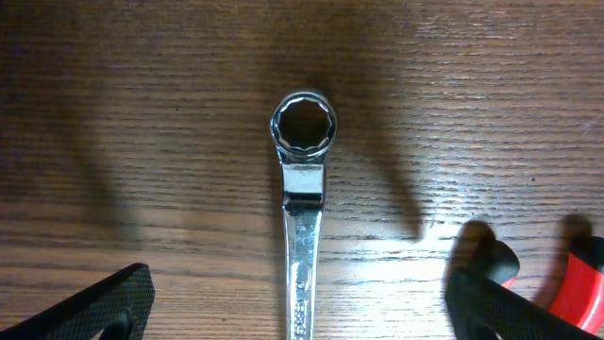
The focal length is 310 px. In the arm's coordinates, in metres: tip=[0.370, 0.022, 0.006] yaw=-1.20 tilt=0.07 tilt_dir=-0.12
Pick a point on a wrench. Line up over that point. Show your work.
Wrench: at (303, 147)
Going straight down, the gripper lands at: (298, 273)
Gap right in the picture ≈ 0.002 m
Gap up in the picture ≈ 0.039 m
Picture right, in the arm's axes = (cos(yaw), sin(yaw)) = (cos(-1.20), sin(-1.20)) = (0.362, -0.932)
Picture up, in the arm's axes = (-sin(yaw), cos(yaw)) = (0.932, 0.362)
Move = gap right × picture right + gap up × picture up = 0.002 × (0.362, -0.932) + 0.039 × (0.932, 0.362) = (0.037, 0.012) m
Target = tip + move = (0.370, 0.022) + (0.037, 0.012) = (0.407, 0.034) m
Length of the move = √(0.037² + 0.012²) = 0.039 m
Already lined up (within 0.02 m)? 0.039 ≥ 0.02, so no
